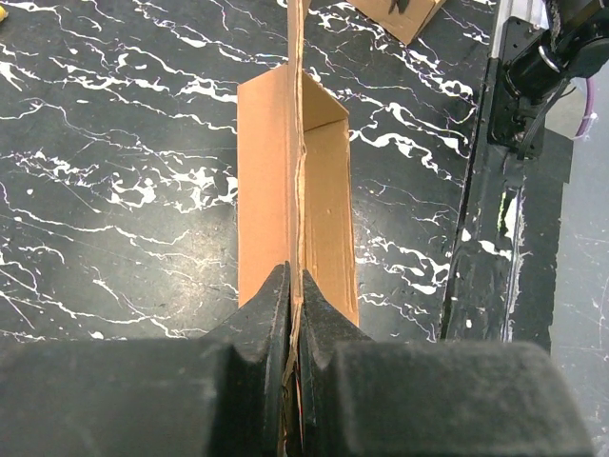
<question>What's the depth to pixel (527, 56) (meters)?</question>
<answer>0.419 meters</answer>
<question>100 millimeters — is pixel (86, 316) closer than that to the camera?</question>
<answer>Nope</answer>
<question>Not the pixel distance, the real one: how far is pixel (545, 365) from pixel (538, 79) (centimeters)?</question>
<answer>49.6 centimeters</answer>
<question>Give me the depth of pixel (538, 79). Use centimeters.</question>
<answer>41.9 centimeters</answer>
